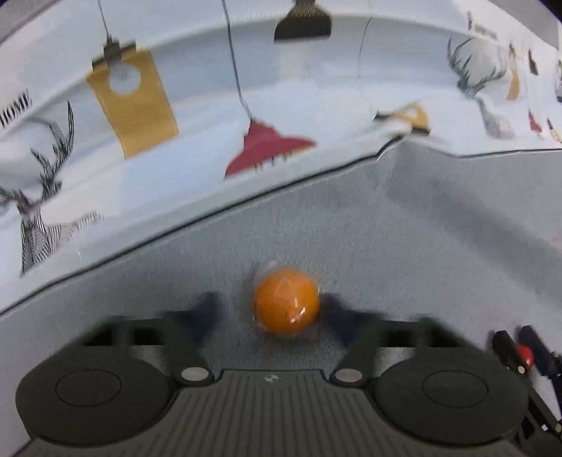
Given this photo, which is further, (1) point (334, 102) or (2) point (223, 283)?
(1) point (334, 102)

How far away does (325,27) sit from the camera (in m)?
0.188

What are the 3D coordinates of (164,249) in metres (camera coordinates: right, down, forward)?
(-0.079, 0.010, 0.176)

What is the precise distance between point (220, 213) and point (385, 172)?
0.442 ft

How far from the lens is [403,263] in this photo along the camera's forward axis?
171 millimetres

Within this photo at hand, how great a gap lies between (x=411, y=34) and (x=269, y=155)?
0.751ft

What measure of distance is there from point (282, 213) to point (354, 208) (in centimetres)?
5.5

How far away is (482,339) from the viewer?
5.54 inches

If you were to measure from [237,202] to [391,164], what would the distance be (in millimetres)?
128

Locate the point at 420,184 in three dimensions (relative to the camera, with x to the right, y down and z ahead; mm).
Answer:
(120, -42, 189)

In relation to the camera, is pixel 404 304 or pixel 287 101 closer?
pixel 404 304

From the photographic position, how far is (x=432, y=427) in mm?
36

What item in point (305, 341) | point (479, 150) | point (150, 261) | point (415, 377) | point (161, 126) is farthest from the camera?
point (479, 150)

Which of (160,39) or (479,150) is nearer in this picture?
(160,39)

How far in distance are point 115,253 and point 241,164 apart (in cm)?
12.3

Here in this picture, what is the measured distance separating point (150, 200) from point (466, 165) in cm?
27.8

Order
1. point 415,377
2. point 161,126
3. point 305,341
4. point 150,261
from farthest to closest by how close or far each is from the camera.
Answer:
point 161,126, point 150,261, point 305,341, point 415,377

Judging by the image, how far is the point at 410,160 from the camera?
191mm

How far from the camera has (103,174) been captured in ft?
0.702

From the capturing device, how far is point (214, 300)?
0.163 meters

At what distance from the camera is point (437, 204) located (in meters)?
0.184

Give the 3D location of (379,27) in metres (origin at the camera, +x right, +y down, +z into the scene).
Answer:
(0.111, -0.218, 0.193)

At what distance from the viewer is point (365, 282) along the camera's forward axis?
0.544 ft
